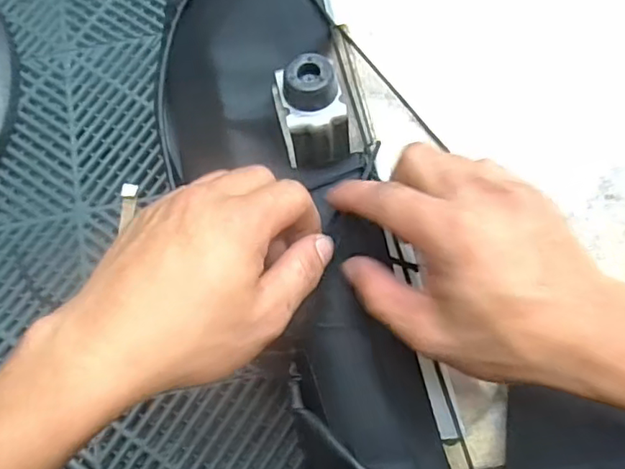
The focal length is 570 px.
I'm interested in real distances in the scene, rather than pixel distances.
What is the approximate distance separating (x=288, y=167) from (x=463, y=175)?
11.6 cm

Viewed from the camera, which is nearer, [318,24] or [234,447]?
[318,24]

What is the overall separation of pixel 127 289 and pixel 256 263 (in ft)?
0.180

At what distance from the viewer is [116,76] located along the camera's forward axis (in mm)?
642

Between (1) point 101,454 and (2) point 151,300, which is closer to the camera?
(2) point 151,300

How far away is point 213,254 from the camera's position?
0.802ft

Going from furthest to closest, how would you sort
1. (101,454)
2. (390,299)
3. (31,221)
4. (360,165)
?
1. (31,221)
2. (101,454)
3. (360,165)
4. (390,299)

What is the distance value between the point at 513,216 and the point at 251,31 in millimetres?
209

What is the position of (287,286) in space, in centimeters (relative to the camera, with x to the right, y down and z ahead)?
(-1.2, 2.4, 26.7)

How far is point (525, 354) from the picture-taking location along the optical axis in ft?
0.814

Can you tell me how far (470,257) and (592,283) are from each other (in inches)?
2.34

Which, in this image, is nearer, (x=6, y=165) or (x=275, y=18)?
(x=275, y=18)

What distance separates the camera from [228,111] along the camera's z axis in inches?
13.81

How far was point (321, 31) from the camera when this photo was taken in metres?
0.361

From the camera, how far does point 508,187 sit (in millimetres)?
264

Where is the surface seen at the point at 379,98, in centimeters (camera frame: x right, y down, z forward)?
(4.2, -8.6, 35.8)

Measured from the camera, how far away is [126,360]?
232 millimetres

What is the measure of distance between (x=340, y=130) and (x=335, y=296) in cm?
9.4

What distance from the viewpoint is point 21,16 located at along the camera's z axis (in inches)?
25.88

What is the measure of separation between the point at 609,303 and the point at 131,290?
20.6cm

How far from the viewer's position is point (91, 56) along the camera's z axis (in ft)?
2.128

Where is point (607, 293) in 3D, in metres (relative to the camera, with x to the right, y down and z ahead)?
(0.131, 0.026, 0.258)

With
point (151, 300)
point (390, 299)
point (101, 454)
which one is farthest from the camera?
point (101, 454)
